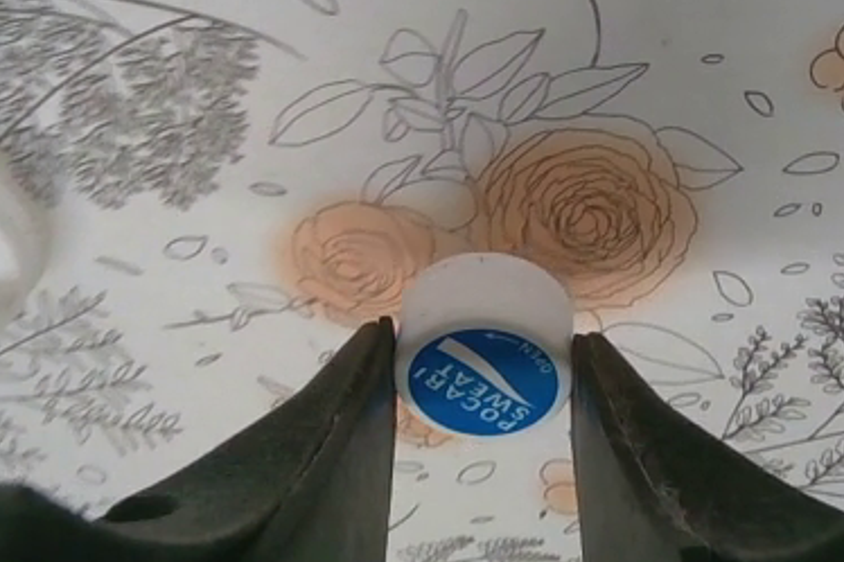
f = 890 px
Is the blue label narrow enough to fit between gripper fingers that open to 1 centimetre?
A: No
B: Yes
A: No
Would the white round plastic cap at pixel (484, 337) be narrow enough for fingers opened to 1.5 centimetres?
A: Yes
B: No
B: No
